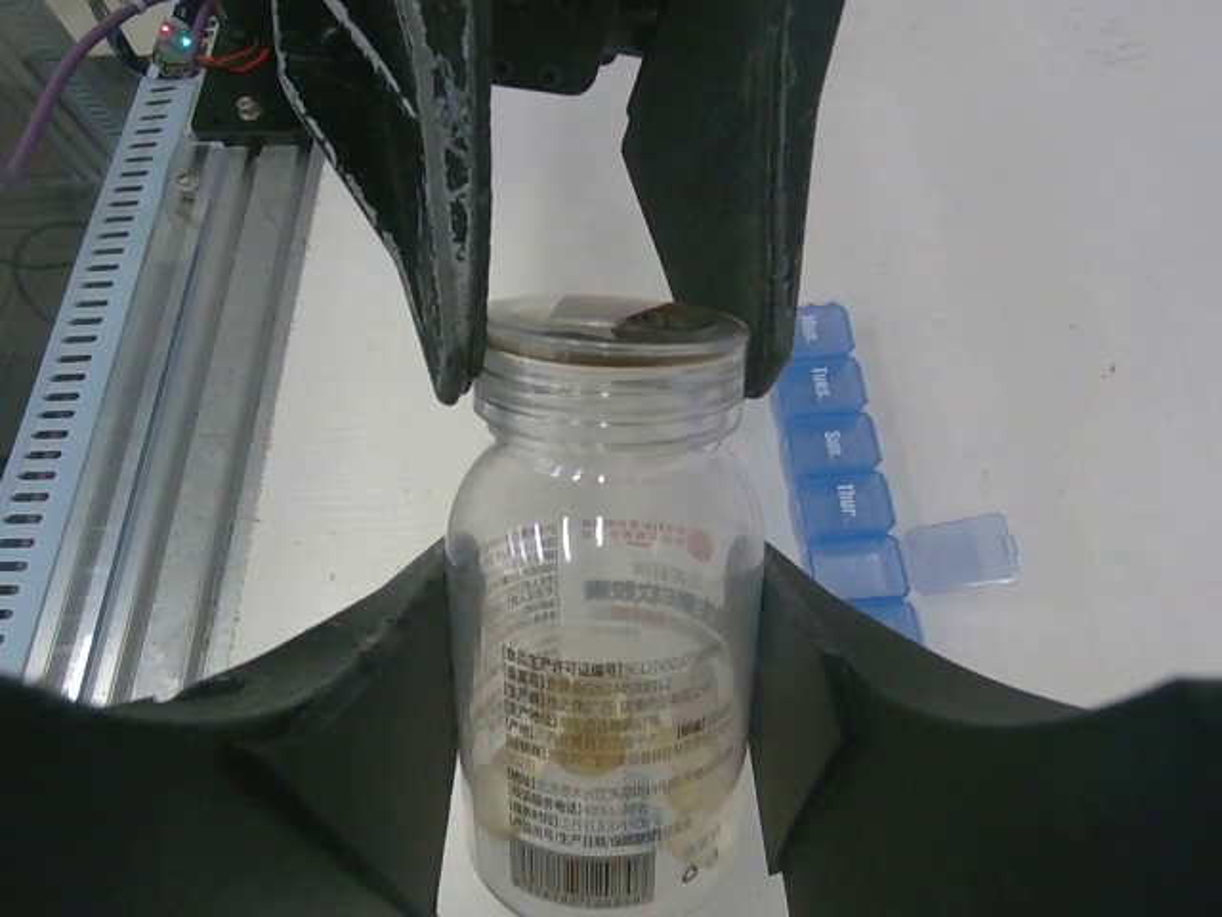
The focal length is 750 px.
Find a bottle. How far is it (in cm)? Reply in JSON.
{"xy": [604, 543], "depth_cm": 10.0}
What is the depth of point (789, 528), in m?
0.332
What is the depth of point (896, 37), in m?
0.452
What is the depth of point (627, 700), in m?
0.103
